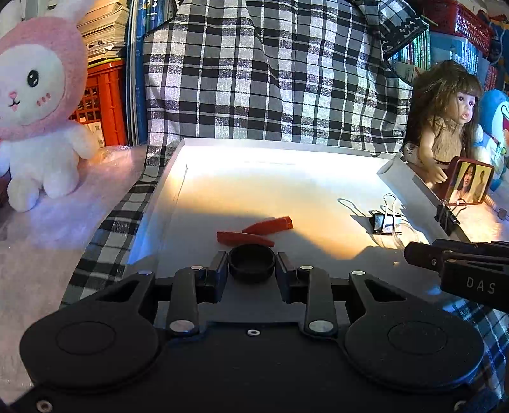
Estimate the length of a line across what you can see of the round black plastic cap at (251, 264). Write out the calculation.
Real span ≈ 2.8 cm
Edges: (251, 244), (251, 283)
Apparent span = 283 − 244 = 39 px
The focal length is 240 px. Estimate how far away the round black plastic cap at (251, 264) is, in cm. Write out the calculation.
Depth = focal length × real span / apparent span = 240 × 2.8 / 39 = 17.2 cm
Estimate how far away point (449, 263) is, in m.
0.105
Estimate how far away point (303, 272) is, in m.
0.098
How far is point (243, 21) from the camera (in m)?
0.236
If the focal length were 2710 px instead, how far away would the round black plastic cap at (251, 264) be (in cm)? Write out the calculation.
Depth = focal length × real span / apparent span = 2710 × 2.8 / 39 = 194.6 cm
